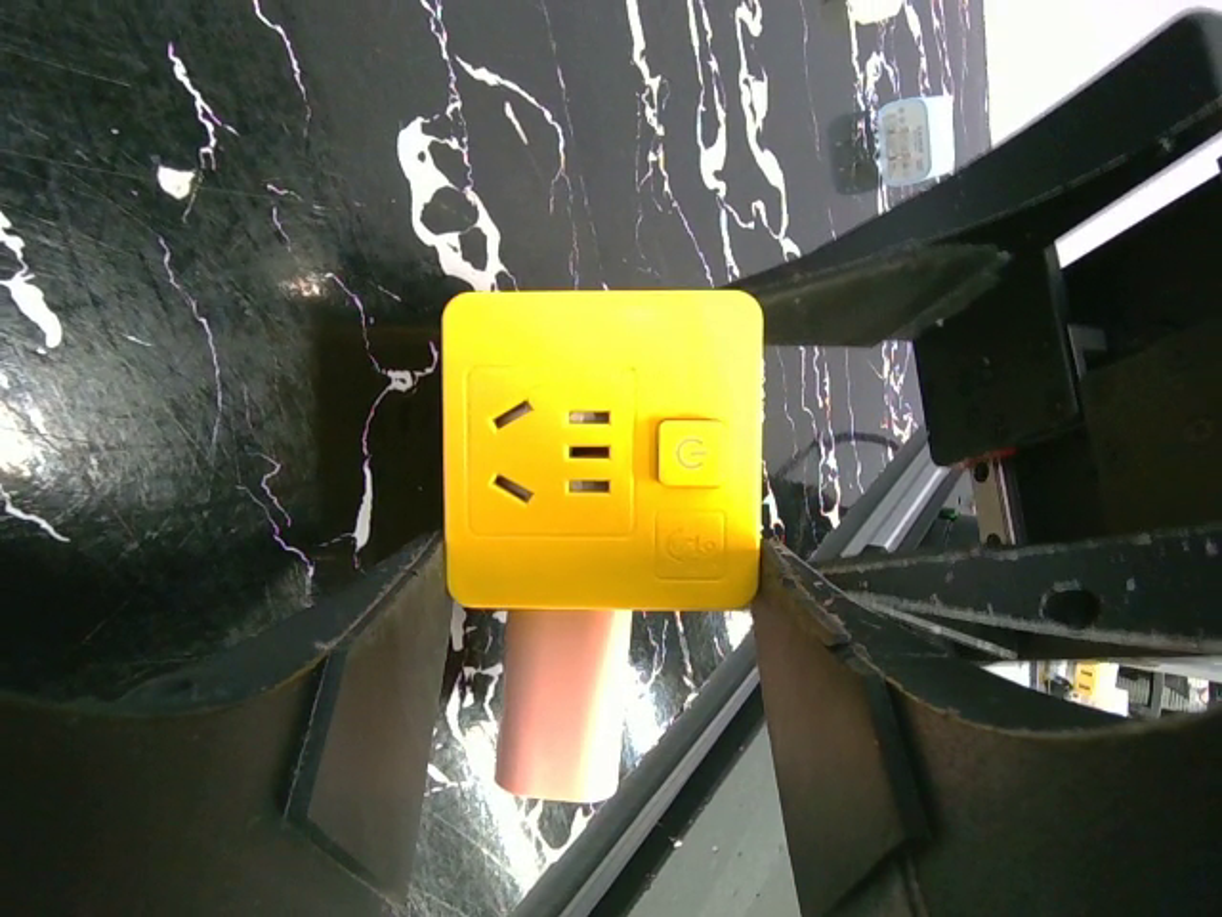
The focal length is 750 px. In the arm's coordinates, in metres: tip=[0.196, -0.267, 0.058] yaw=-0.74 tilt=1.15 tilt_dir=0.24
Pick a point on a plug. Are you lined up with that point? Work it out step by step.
Plug: at (604, 411)
Where the gripper would land if lowered straight down: (604, 562)
Offset right in the picture ≈ -0.011 m
Offset up in the picture ≈ 0.029 m
Picture right, in the arm's axes = (cos(yaw), sin(yaw)) = (cos(-0.74), sin(-0.74)) = (0.738, -0.674)
Picture up, in the arm's axes = (-sin(yaw), cos(yaw)) = (0.674, 0.738)
Move = offset right × picture right + offset up × picture up = -0.011 × (0.738, -0.674) + 0.029 × (0.674, 0.738) = (0.011, 0.029) m
Goal = tip + move = (0.196, -0.267) + (0.011, 0.029) = (0.207, -0.238) m
Length of the move = √(0.011² + 0.029²) = 0.031 m
Lined up (within 0.02 m)? 0.031 ≥ 0.02, so no
